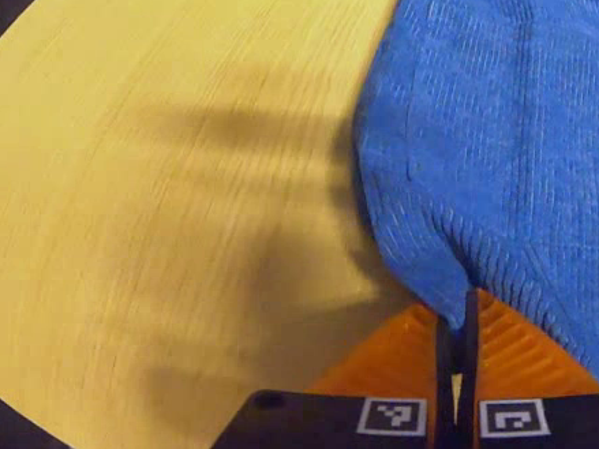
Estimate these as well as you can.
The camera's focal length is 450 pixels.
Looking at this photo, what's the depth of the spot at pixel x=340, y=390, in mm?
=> 98 mm.
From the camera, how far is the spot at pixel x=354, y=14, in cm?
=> 22.9 cm.
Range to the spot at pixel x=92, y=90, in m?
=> 0.243 m.
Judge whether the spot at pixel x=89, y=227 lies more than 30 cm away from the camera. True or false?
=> False.
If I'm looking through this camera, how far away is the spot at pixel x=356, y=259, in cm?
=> 17.3 cm.
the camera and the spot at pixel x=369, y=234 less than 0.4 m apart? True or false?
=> True.
